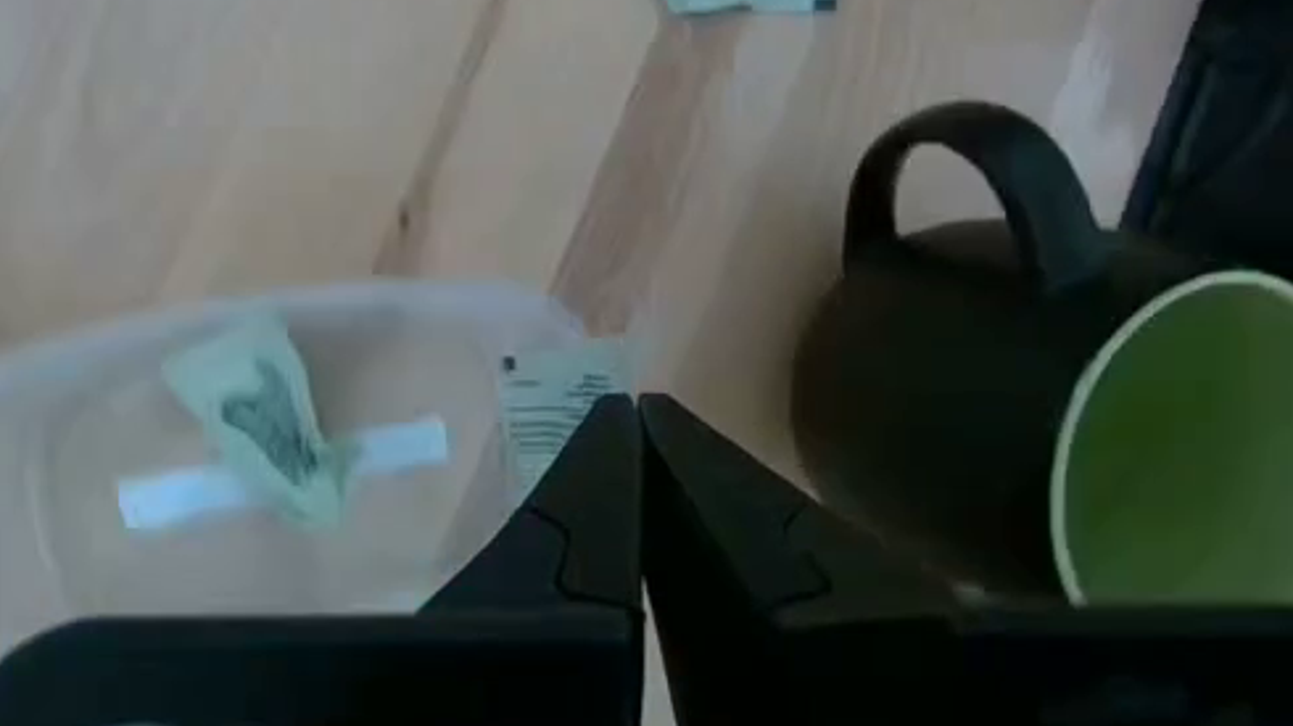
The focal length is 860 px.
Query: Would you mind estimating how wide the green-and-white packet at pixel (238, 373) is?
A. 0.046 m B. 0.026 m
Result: B. 0.026 m
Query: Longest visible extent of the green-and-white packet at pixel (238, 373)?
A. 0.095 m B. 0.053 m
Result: B. 0.053 m
